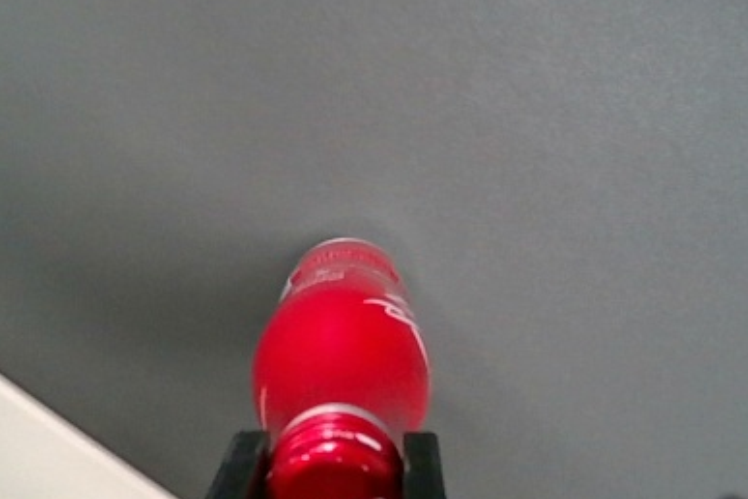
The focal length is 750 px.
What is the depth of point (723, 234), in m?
0.322
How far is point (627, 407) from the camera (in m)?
0.330
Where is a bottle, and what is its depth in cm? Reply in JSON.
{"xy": [339, 370], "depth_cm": 17.0}
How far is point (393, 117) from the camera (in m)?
0.317
